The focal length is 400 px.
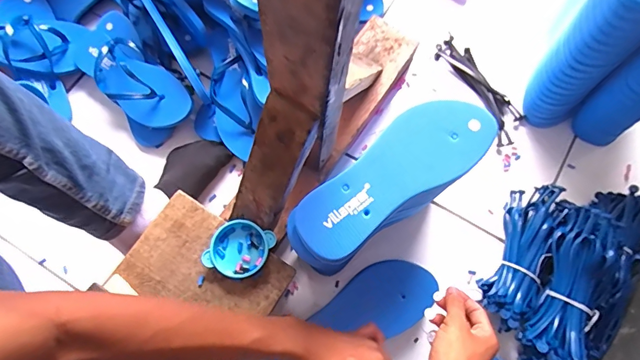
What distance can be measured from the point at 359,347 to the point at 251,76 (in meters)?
0.417

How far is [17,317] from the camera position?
0.964ft

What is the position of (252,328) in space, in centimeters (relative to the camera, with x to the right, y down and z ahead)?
(-6.9, 15.4, 41.7)

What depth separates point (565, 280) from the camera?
0.522 m

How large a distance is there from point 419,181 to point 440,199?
239 millimetres

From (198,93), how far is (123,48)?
0.466 ft

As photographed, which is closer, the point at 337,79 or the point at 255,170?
the point at 337,79

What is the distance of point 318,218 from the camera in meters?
0.406

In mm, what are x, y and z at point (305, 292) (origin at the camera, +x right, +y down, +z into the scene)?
(-22, 170, 607)

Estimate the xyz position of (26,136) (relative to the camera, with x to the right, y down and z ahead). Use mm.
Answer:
(-288, -42, 397)

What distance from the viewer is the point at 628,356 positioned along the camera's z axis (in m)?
0.514

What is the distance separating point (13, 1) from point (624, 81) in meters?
0.936

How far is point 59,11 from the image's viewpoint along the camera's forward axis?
2.310 ft

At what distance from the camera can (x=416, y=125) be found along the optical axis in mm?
438

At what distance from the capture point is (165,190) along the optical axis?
0.598 meters

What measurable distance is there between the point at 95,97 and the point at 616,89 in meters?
0.830

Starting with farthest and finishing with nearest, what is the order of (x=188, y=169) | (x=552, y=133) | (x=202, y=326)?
1. (x=552, y=133)
2. (x=188, y=169)
3. (x=202, y=326)

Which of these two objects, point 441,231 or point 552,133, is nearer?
point 441,231

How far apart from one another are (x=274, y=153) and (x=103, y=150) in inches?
8.57

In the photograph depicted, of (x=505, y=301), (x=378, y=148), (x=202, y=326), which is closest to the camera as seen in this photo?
(x=202, y=326)

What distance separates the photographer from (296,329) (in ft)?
1.469

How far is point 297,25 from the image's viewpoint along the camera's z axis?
29.3cm

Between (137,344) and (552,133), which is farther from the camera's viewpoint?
(552,133)
